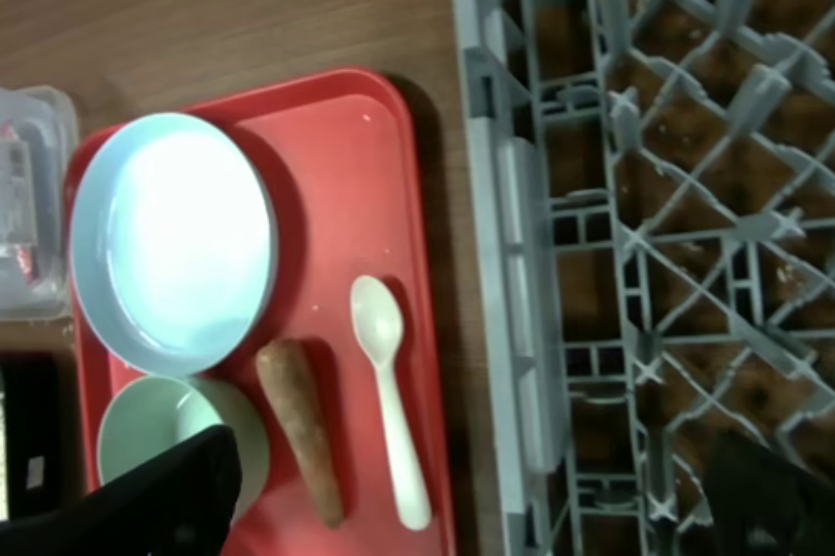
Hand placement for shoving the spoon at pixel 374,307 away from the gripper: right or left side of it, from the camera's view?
right

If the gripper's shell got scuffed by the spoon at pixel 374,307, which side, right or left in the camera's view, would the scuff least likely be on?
right

